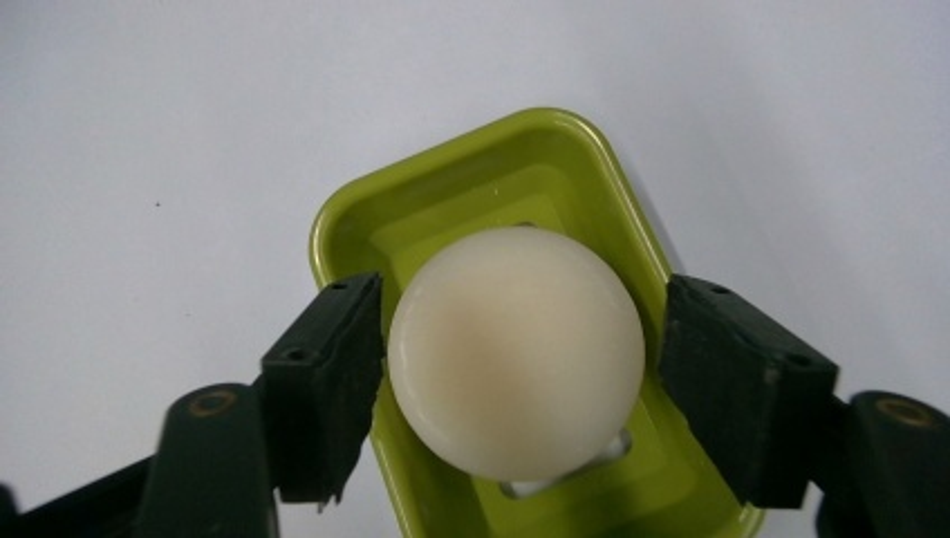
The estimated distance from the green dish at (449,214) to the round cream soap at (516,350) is 0.075 m.
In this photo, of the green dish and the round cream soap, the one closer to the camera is the round cream soap.
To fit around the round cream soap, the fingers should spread 0.053 m.
